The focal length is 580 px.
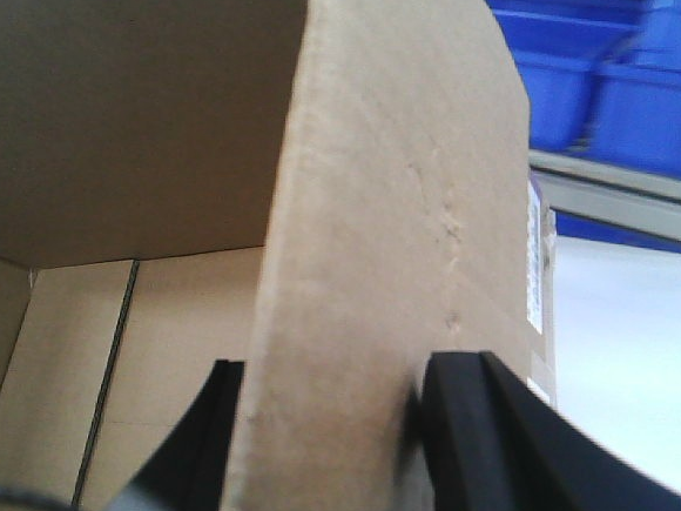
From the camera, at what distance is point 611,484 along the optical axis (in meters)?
0.067

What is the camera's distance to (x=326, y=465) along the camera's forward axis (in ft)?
0.259

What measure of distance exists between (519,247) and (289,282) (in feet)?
0.500

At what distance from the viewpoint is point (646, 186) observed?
837mm

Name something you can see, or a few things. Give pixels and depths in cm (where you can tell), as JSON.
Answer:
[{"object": "white label", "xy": [535, 264]}, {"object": "grey-railed shelf", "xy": [628, 200], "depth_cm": 85.3}, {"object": "white table", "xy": [640, 357], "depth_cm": 64.7}, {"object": "box", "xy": [112, 147], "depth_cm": 29.1}]

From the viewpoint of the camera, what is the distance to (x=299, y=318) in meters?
0.077

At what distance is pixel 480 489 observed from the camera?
0.072m

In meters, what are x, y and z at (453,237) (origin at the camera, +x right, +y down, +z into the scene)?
(0.028, -0.004, 0.140)

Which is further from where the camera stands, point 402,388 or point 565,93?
point 565,93

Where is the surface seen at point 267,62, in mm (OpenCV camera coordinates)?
(-25, -66, 196)

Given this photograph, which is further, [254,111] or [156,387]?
[156,387]

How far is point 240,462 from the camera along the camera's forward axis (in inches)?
2.71

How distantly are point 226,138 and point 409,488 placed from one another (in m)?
0.205

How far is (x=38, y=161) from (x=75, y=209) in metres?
0.051

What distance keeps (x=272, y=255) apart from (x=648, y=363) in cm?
67.2

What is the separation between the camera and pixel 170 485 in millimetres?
74

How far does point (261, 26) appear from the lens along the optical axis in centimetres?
17.5

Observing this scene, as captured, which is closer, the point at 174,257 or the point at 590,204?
the point at 174,257
